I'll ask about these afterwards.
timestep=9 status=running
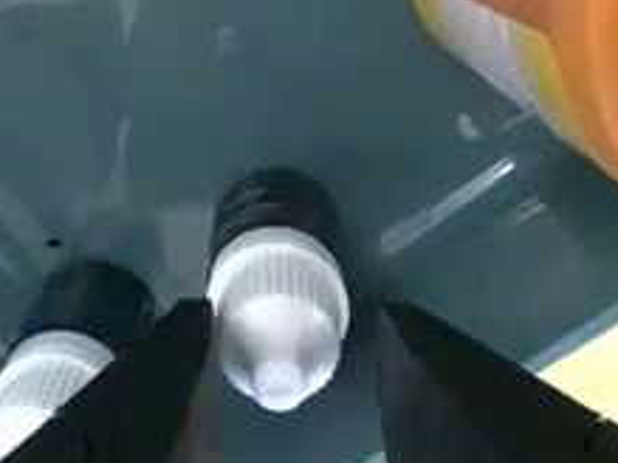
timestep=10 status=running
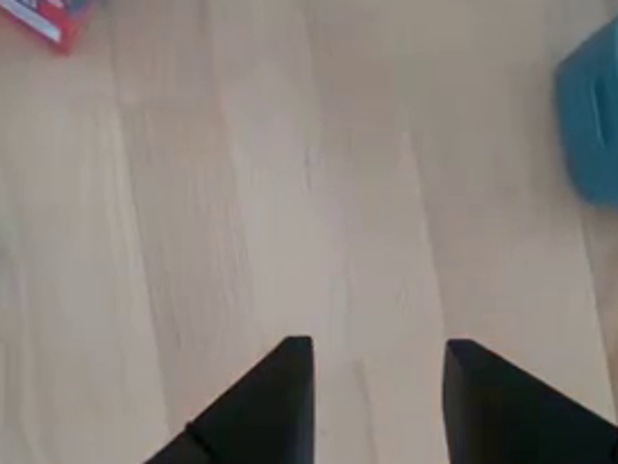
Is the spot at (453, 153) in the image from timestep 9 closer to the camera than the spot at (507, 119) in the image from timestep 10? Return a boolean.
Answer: True
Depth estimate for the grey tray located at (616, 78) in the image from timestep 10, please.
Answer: Around 0.345 metres
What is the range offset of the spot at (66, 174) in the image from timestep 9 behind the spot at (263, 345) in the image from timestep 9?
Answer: Around 0.035 metres
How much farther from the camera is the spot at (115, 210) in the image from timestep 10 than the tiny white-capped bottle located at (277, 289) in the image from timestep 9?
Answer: 0.214 metres
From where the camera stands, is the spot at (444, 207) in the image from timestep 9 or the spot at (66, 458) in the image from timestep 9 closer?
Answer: The spot at (66, 458) in the image from timestep 9
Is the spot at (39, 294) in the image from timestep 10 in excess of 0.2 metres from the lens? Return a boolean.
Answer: True
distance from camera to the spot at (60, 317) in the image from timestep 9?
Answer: Around 0.128 metres
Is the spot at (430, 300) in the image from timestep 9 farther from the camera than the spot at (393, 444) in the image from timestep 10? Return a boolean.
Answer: False
